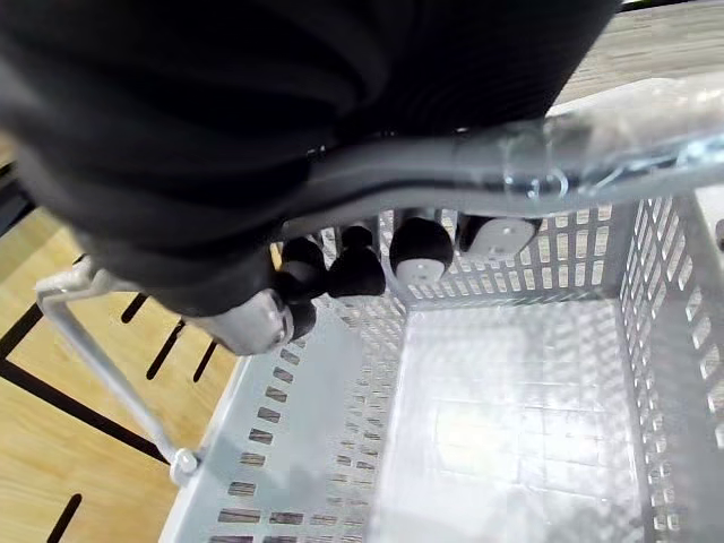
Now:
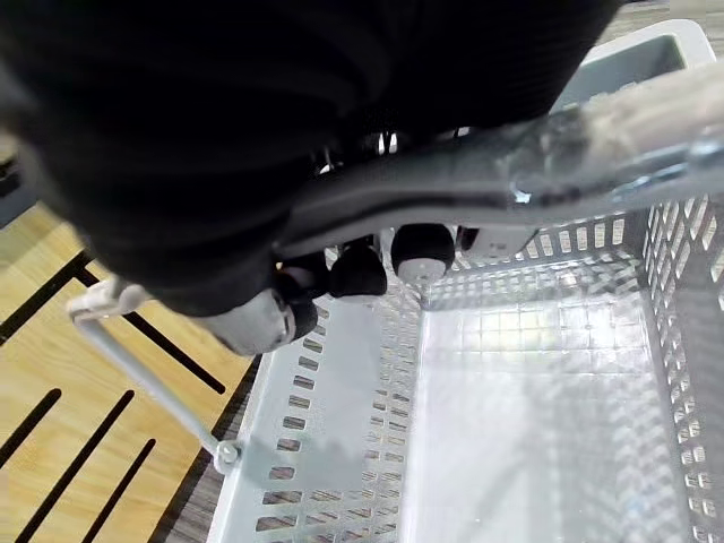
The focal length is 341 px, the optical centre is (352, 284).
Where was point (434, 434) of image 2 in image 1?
[449, 487]
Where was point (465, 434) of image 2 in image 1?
[481, 483]
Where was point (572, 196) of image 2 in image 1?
on the gripper
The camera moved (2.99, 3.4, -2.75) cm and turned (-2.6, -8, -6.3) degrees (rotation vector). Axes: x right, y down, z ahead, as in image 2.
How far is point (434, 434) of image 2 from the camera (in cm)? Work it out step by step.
Match in image 1: (449, 487)
Lens distortion: small
With the camera's turn undone = (449, 487) rotated by (2.6, 8, 6.3) degrees = (476, 487)
Disparity in y = 487 − 434 = 53 px
Pixels from centre = 487 − 284 = 203 px
Depth = (focal length × move down − pixels from centre × move ahead) / disparity = (341 × 3.4 − 203 × (-2.75)) / 53 = (1159.4 − (-558.25)) / 53 = 1717.65 / 53 = 32.4 cm
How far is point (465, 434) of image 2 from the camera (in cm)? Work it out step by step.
Match in image 1: (481, 483)
Lens distortion: small
With the camera's turn undone = (481, 483) rotated by (2.6, 8, 6.3) degrees = (511, 490)
Disparity in y = 490 − 434 = 56 px
Pixels from centre = 490 − 284 = 206 px
Depth = (focal length × move down − pixels from centre × move ahead) / disparity = (341 × 3.4 − 206 × (-2.75)) / 56 = (1159.4 − (-566.5)) / 56 = 1725.9 / 56 = 30.8 cm
